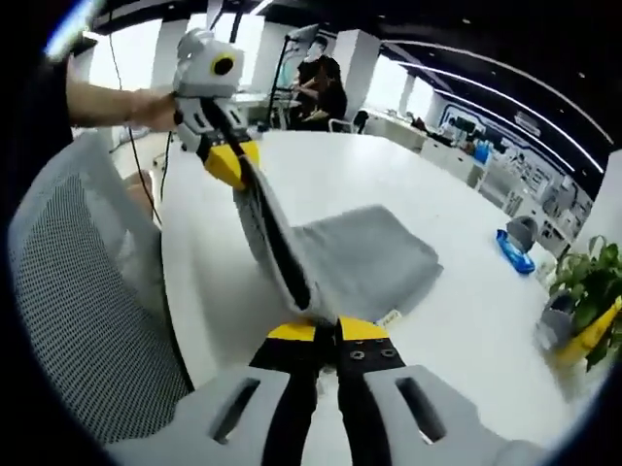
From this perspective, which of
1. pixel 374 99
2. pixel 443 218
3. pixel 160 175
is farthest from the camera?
pixel 374 99

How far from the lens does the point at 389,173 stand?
64.1cm

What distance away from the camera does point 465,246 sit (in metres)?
0.392

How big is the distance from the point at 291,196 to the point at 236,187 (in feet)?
0.747

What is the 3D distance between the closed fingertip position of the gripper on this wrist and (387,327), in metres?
0.128

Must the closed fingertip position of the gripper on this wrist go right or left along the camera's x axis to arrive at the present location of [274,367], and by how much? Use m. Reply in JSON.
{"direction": "left", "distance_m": 0.028}

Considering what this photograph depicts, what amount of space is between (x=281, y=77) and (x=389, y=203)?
1.809 metres

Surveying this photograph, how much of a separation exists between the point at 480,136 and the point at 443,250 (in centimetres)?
581.5

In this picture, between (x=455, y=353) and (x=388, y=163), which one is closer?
(x=455, y=353)

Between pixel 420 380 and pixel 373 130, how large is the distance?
11.440 feet

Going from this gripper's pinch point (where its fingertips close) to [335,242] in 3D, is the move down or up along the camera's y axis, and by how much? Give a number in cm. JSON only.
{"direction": "up", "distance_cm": 3.1}

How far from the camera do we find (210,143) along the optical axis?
0.519 feet

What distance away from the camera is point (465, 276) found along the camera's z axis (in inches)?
12.20

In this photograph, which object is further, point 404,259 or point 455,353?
point 404,259

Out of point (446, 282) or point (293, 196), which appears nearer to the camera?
point (446, 282)

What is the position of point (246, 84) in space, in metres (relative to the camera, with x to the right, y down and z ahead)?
(-1.590, -2.977, 3.357)

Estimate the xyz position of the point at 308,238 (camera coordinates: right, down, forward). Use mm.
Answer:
(-20, 18, 312)

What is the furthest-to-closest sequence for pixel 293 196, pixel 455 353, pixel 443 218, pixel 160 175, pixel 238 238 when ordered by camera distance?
pixel 160 175
pixel 443 218
pixel 293 196
pixel 238 238
pixel 455 353

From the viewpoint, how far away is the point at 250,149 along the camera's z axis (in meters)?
0.192

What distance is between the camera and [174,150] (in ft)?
1.654

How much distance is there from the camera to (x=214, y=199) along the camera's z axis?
0.347 metres

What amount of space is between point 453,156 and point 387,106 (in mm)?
3470

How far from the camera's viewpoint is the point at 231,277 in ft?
0.757

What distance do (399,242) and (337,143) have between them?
1.966ft

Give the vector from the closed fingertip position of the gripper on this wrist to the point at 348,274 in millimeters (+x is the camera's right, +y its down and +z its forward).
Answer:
(24, 9, 142)

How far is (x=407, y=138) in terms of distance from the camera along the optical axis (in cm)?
272.7

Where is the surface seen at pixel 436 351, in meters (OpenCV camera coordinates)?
(0.142, 0.156, 0.190)
